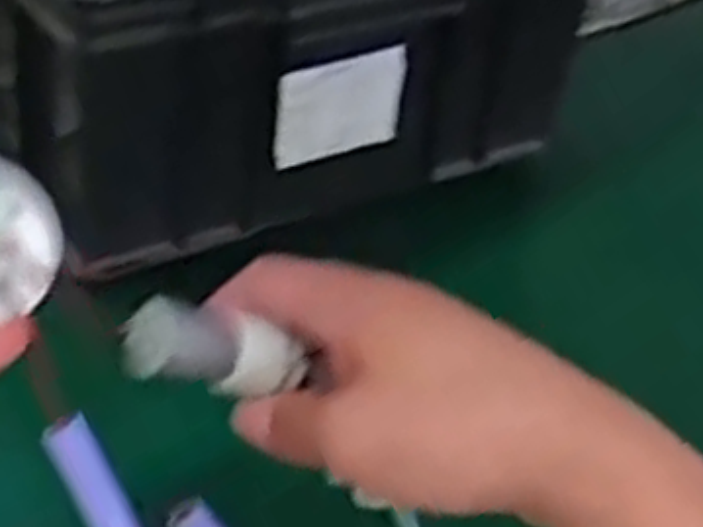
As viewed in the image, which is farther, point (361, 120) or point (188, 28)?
point (361, 120)

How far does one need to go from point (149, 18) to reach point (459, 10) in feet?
0.665

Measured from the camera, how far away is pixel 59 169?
2.312 feet

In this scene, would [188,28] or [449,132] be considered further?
[449,132]

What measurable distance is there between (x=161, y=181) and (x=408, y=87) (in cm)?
15.7

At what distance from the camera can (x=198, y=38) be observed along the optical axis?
26.40 inches

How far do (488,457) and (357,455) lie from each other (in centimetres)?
4.1

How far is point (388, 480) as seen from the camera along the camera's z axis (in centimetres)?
40.8

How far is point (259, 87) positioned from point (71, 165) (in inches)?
4.26

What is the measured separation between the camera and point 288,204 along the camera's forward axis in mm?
794

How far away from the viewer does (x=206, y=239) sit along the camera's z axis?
2.493 ft

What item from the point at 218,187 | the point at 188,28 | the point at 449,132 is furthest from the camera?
the point at 449,132

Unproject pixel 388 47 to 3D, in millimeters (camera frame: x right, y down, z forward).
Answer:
(21, -122, 768)

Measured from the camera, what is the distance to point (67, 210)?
71.1 centimetres

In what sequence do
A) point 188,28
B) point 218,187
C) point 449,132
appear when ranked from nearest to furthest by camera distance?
point 188,28 → point 218,187 → point 449,132

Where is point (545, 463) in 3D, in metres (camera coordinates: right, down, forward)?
(0.055, 0.057, 0.389)

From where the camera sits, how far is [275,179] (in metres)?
0.778

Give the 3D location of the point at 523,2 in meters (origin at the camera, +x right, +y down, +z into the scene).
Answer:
(0.104, -0.158, 0.826)

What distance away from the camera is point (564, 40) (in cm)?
85.4

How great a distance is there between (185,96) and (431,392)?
0.344 meters

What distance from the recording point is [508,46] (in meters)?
0.846

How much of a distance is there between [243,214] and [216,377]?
1.095 ft
